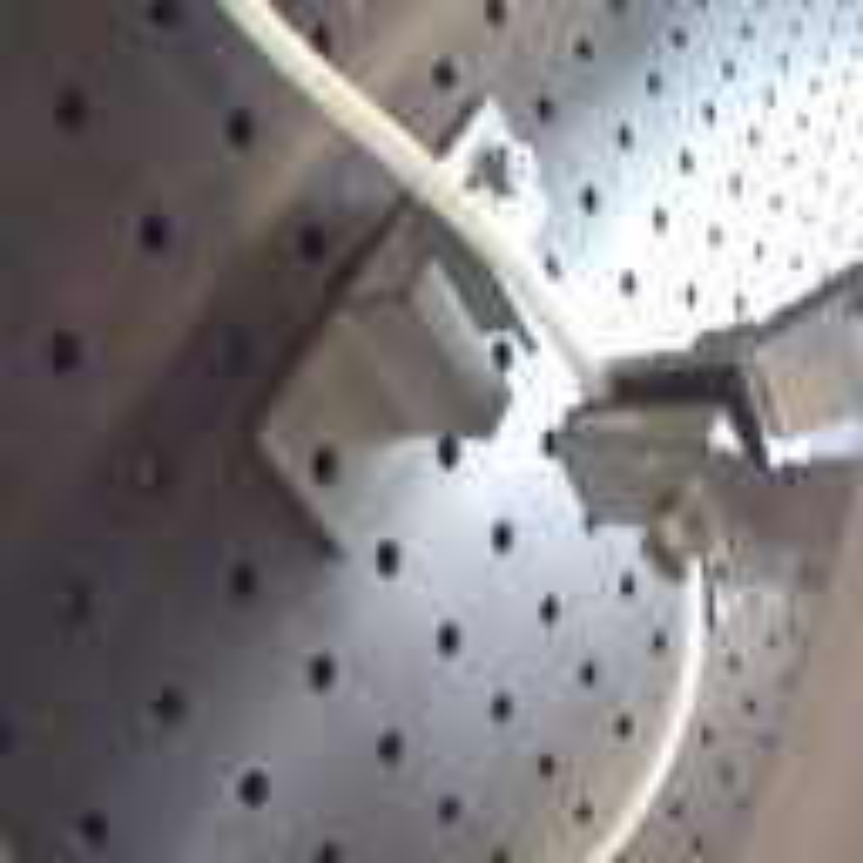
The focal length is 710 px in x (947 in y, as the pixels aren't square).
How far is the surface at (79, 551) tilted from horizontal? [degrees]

0

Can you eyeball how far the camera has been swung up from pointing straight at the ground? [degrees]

36

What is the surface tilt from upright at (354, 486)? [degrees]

88

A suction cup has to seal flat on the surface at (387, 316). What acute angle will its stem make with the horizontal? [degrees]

2

